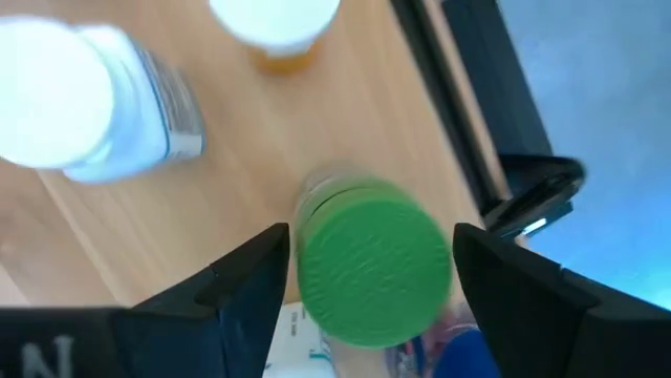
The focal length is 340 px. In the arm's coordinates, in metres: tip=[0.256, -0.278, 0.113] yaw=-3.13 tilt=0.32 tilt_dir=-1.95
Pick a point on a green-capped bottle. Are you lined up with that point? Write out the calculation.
Green-capped bottle: pixel (369, 257)
Where the gripper would land: (366, 246)
Error right in the image: about -0.003 m
Error up in the image: about 0.001 m
Image right, in the arm's axes = (cos(yaw), sin(yaw)) = (cos(-3.13), sin(-3.13)) = (-1.000, -0.012)
Image up, in the arm's axes = (-sin(yaw), cos(yaw)) = (0.012, -1.000)
Move = error right * image right + error up * image up = -0.003 * (-1.000, -0.012) + 0.001 * (0.012, -1.000) = (0.003, -0.001) m
Target = tip + move = (0.256, -0.278) + (0.003, -0.001) = (0.259, -0.279) m
Length of the move = sqrt(0.003^2 + (-0.001)^2) = 0.003 m
Lined up (within 0.02 m)? 0.003 < 0.02, so yes
